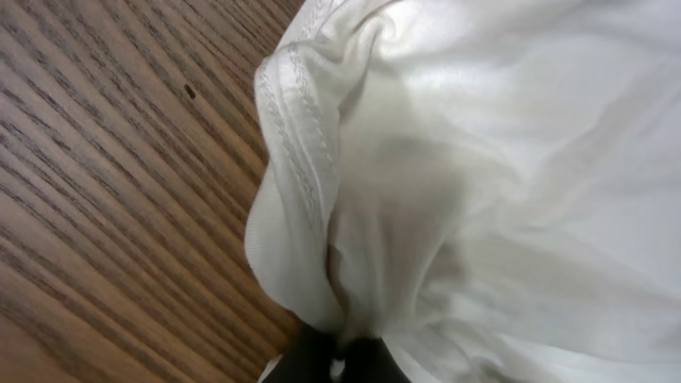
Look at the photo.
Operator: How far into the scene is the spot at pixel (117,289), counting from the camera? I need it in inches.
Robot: Estimated at 4.8 in.
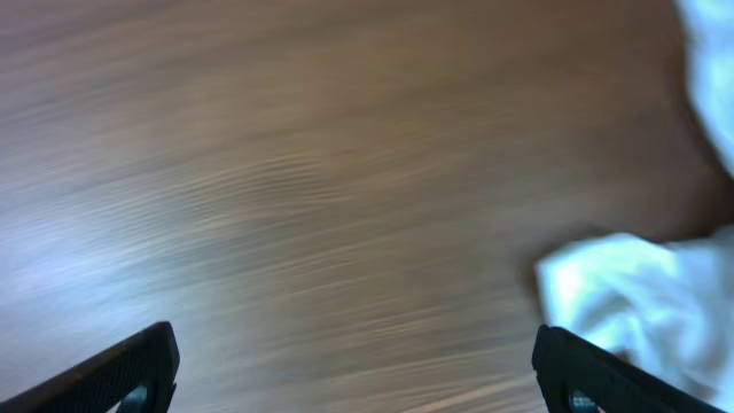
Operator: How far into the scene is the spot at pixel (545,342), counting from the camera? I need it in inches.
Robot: Estimated at 3.6 in.
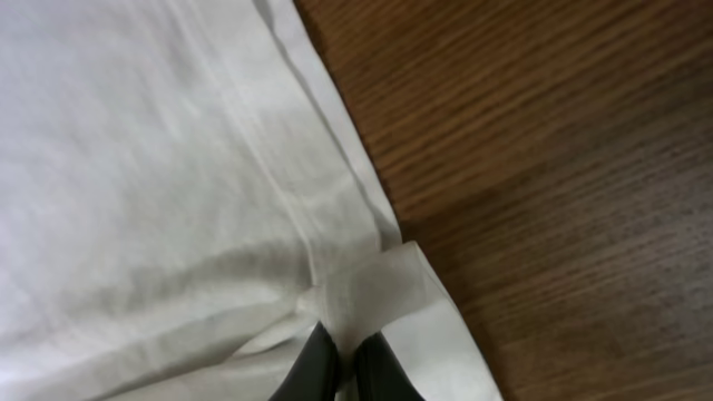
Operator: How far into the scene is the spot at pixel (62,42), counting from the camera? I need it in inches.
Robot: Estimated at 4.8 in.
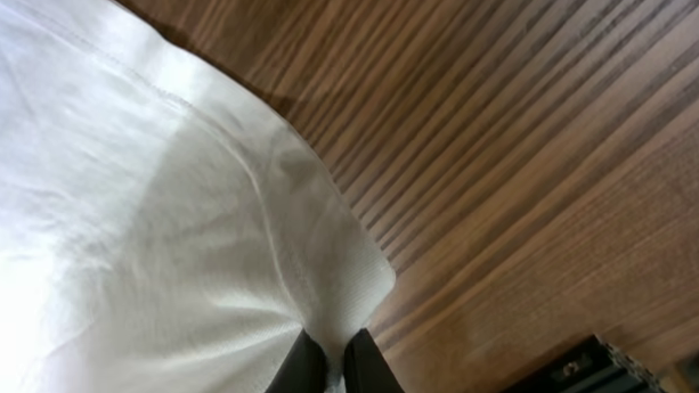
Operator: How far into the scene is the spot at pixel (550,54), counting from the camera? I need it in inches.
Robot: Estimated at 5.6 in.
